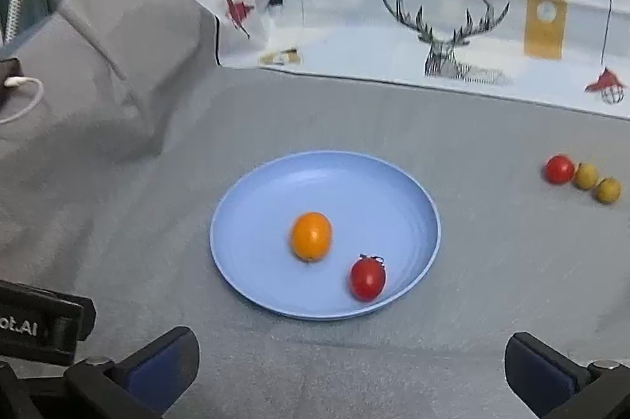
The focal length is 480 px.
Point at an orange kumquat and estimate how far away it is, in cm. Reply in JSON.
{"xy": [311, 236], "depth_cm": 38.5}
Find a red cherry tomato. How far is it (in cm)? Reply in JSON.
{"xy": [367, 277], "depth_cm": 35.9}
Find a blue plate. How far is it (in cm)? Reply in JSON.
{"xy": [268, 190], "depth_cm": 45.0}
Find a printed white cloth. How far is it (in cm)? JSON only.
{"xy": [549, 36], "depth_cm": 63.0}
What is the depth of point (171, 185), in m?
0.473
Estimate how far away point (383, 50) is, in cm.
67.1
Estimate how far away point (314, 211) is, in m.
0.435
